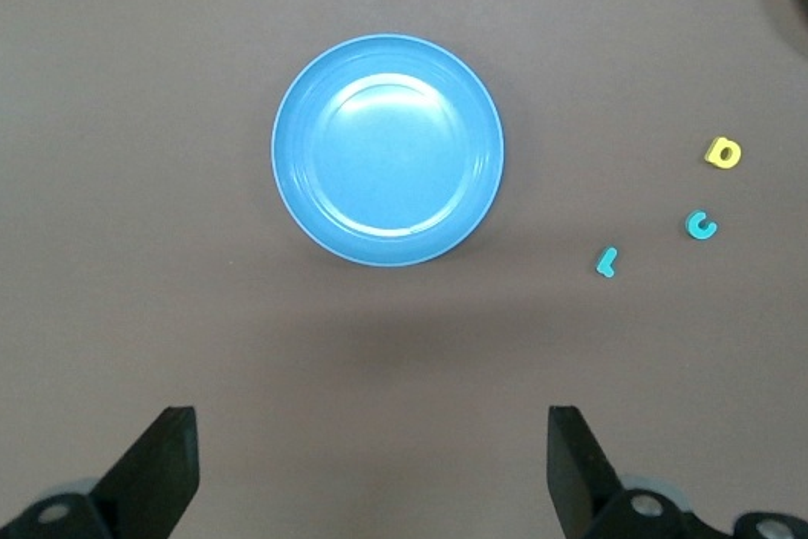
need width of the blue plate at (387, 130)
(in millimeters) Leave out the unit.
196
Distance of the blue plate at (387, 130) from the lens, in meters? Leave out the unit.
0.523
